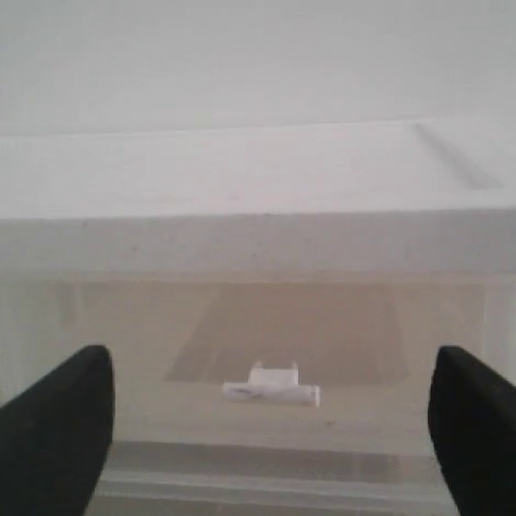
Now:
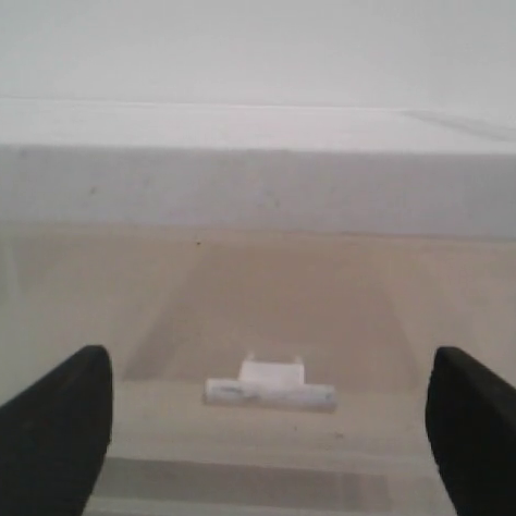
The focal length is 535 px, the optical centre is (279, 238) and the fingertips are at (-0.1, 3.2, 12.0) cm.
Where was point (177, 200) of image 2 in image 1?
[195, 252]
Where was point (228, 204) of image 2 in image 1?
[231, 254]
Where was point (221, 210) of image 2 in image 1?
[227, 258]
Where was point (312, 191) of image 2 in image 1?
[294, 242]
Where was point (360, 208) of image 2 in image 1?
[332, 253]
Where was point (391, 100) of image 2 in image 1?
[401, 114]
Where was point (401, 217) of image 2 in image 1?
[364, 257]
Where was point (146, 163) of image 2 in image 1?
[171, 226]
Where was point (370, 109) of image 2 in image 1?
[382, 125]
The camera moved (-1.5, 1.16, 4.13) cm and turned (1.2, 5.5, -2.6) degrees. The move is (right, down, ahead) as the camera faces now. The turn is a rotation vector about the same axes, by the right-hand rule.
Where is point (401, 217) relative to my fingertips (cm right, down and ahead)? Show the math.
In image 1: (364, 257)
Lens distortion: small
Corrected for the turn = (364, 257) rotated by (-1.2, -5.5, 2.6) degrees = (311, 271)
Parallax in x = 311 - 401 = -90 px
Pixels from centre = 311 - 279 = 32 px
Depth = (focal length * move right - pixels from centre * move ahead) / parallax = (535 * (-1.5) - 32 * 4.13) / (-90) = (-802.5 - 132.16) / (-90) = -934.66 / (-90) = 10.4 cm
Right of the camera = (x - centre x) * depth / focal length = (401 - 279) * 10.4 / 535 = 2.4 cm
Down from the camera = (y - centre y) * depth / focal length = (217 - 238) * 10.4 / 535 = -0.4 cm
Offset = (right, down, depth) - fingertips = (2.4, -0.4, 10.4) - (-0.1, 3.2, 12.0) = (2.5, -3.6, -1.6) cm
Would the fingertips close on that exact spot? no
